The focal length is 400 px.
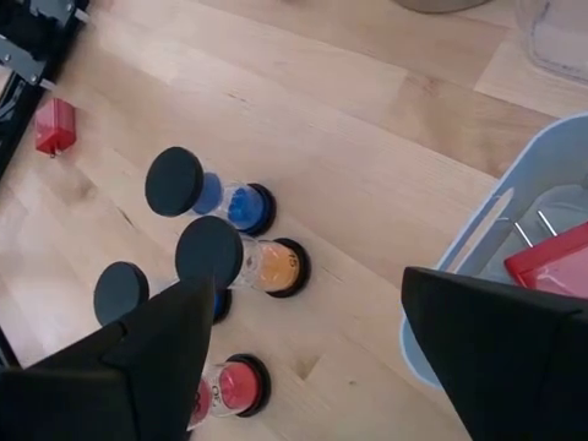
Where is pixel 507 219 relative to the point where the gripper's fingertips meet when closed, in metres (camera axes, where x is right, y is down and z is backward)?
(0.118, -0.019, -0.124)

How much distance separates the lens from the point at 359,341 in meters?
0.276

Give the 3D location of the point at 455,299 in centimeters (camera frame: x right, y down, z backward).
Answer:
(3.4, 1.7, -8.5)

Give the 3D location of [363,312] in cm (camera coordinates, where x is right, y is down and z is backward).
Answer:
(4.8, 6.4, -27.9)

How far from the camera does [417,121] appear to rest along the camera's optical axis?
0.941ft

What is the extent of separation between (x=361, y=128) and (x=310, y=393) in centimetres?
20.1

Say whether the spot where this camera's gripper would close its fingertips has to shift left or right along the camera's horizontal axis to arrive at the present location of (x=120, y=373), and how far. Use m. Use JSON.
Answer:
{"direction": "left", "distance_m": 0.030}

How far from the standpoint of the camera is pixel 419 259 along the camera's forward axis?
268 mm

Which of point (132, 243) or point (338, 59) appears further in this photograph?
point (132, 243)

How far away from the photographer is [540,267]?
0.681 ft

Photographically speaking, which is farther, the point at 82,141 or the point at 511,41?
the point at 82,141

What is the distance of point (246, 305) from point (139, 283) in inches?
3.92

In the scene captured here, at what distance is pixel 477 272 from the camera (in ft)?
0.800

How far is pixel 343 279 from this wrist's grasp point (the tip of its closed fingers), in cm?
18.4

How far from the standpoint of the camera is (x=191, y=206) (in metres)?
0.248

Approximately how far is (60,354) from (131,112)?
43.9 centimetres

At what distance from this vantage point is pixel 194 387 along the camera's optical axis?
86 mm

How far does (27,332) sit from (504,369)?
542mm

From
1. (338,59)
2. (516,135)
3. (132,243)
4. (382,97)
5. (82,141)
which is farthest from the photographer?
(82,141)

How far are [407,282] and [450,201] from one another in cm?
17.5

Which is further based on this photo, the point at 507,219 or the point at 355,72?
the point at 355,72

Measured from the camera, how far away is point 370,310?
10.89 inches

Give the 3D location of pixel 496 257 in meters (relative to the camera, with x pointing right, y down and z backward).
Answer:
(0.123, 0.023, -0.245)

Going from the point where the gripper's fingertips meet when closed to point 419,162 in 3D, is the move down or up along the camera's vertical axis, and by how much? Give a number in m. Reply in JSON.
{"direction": "up", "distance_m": 0.059}

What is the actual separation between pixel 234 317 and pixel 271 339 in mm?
39

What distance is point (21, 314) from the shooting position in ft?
1.558

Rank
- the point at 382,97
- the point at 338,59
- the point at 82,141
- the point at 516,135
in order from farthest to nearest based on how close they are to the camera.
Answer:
the point at 82,141 → the point at 338,59 → the point at 382,97 → the point at 516,135
